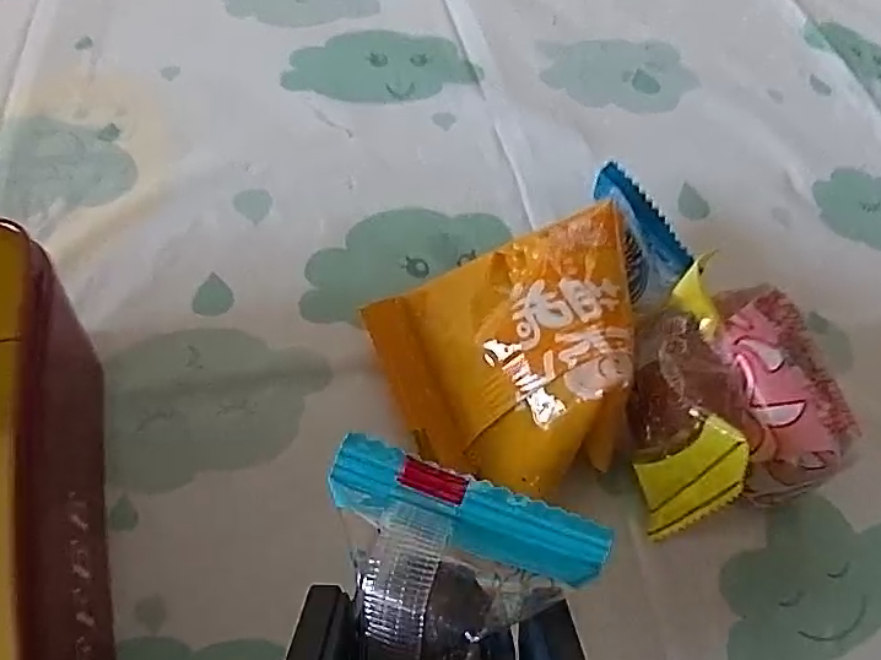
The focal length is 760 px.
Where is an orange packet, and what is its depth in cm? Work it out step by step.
Pixel: (507, 362)
Endpoints: (405, 424), (632, 322)
Apparent size = sqrt((632 - 405)**2 + (424 - 322)**2) = 249 px
Actual size ~ 5.7 cm
Depth = focal length * actual size / apparent size = 760 * 5.7 / 249 = 17.4 cm
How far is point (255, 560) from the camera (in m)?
0.164
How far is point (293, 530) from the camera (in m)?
0.168
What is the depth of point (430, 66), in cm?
24.4
